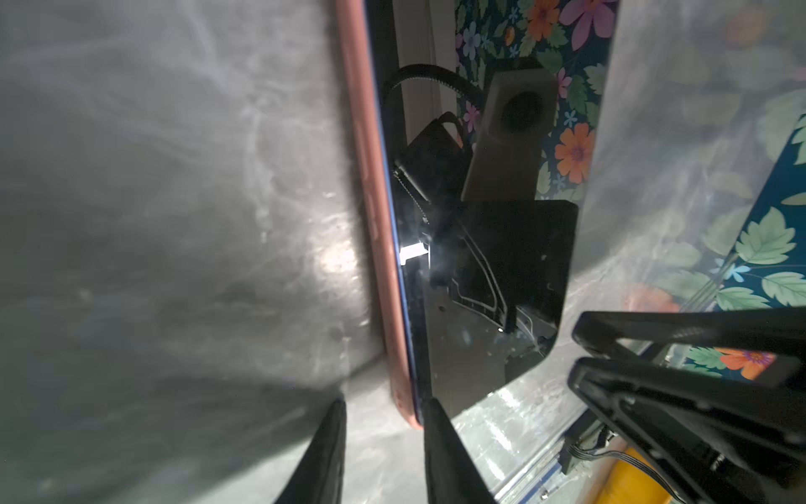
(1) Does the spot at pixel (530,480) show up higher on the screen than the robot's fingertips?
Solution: No.
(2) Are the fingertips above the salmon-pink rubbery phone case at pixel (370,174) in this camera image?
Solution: No.
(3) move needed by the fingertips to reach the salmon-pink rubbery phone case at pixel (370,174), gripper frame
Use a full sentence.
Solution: Using the gripper's own axes, the move from the fingertips to the salmon-pink rubbery phone case at pixel (370,174) is 0.3 centimeters to the left, 7.4 centimeters up and 0.6 centimeters forward.
